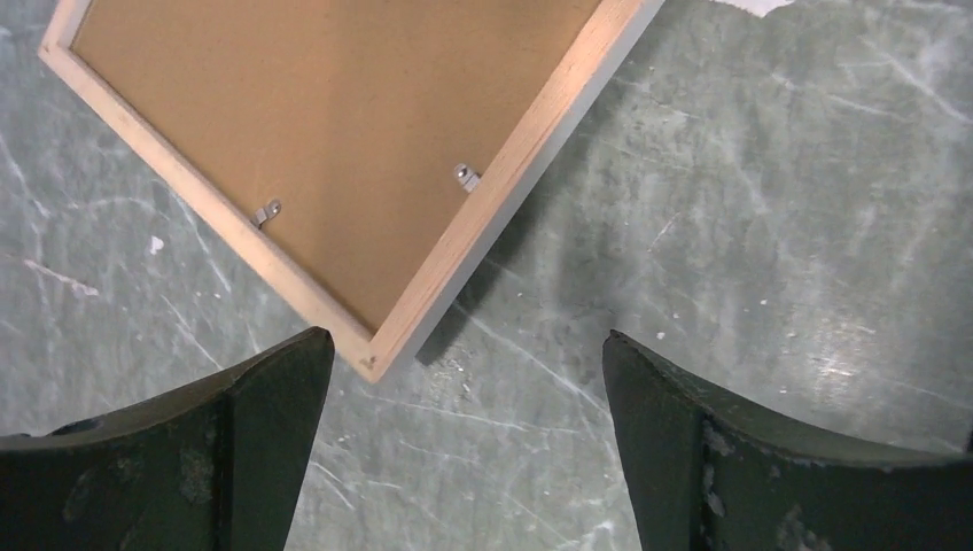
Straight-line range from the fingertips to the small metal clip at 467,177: 10 centimetres.
